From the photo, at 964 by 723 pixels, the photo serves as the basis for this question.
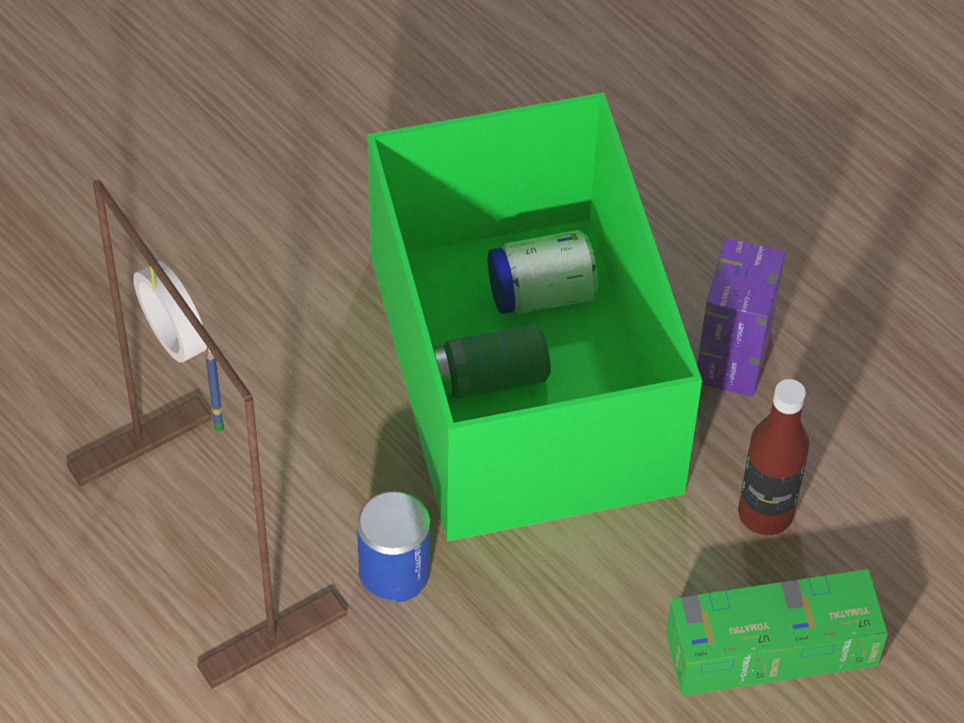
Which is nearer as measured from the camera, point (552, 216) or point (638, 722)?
point (638, 722)

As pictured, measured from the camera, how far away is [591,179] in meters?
3.048

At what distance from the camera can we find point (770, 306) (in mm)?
2863

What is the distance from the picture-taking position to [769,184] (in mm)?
3146

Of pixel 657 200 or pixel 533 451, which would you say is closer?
pixel 533 451

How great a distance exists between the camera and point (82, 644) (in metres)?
2.801

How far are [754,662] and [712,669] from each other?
0.044 meters

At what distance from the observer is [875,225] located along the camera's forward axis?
10.224 ft

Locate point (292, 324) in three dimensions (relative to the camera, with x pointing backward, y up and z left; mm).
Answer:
(-3027, 41, 210)

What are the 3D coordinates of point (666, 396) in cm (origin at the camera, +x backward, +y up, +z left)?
(-274.0, -3.5, -18.5)

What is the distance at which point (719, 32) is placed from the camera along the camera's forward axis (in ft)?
10.739

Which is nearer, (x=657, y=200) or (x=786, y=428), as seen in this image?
(x=786, y=428)

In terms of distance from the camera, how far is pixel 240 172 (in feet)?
10.313

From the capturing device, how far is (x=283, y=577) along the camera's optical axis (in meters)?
2.848

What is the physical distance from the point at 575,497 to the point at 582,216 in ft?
1.278

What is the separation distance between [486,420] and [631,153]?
0.581 meters

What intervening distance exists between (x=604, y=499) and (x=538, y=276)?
266mm
